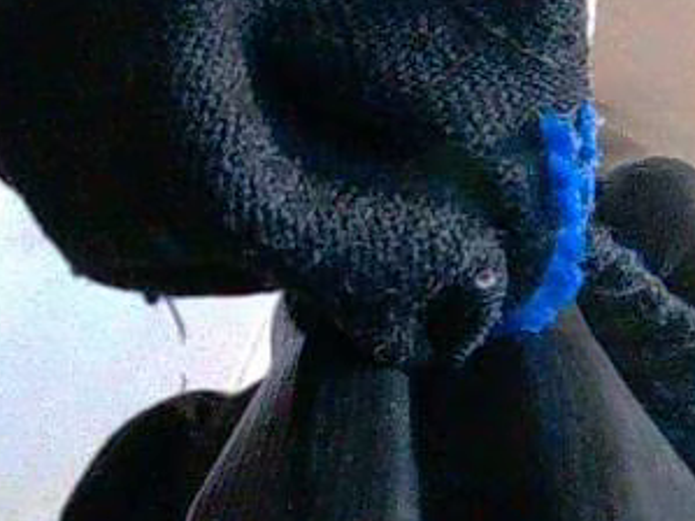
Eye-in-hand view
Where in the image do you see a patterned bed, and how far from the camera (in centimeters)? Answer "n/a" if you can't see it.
n/a
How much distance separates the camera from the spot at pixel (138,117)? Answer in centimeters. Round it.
approx. 6 cm
